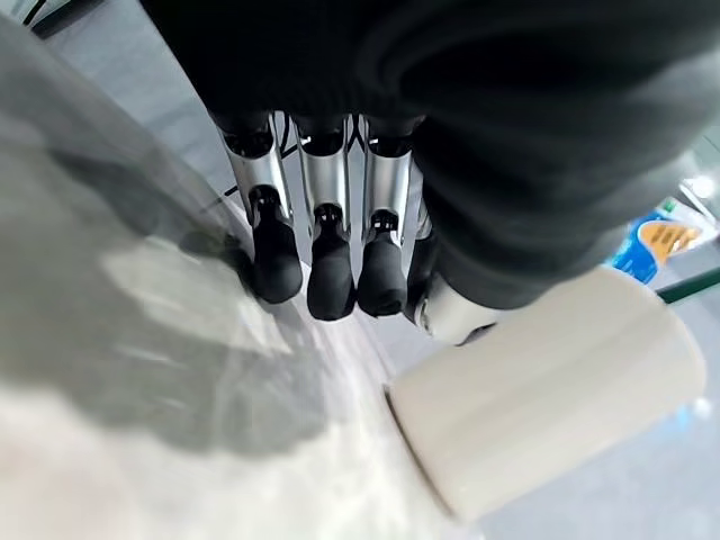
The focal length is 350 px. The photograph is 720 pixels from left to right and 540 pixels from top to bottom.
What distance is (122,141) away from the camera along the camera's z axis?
8.5cm

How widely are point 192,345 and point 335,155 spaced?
80mm

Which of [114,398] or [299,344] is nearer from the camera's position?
[114,398]

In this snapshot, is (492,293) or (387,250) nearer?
(492,293)

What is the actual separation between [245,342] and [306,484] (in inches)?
1.48

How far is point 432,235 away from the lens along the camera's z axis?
0.10 meters

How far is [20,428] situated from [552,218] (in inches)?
2.94

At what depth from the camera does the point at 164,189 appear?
0.10 m

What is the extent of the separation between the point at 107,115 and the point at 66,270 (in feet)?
0.18

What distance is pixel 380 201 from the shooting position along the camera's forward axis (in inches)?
5.24

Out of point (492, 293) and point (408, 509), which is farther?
point (408, 509)

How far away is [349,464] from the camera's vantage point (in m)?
0.10

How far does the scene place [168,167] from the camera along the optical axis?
10.5cm

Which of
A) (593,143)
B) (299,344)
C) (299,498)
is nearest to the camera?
(593,143)

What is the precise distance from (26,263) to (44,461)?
26 mm

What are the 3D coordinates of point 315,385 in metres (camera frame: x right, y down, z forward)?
(-0.017, 0.031, 0.114)

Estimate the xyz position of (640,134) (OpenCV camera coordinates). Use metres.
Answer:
(0.035, -0.020, 0.046)

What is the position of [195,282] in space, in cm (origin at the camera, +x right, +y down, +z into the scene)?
(-4.3, -0.2, 8.8)

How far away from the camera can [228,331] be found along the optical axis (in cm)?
8.9

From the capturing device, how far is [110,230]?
0.227 feet

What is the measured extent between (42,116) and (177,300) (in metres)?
0.04

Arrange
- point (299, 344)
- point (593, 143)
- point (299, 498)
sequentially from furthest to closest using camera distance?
point (299, 344) → point (299, 498) → point (593, 143)

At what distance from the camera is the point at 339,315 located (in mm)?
130
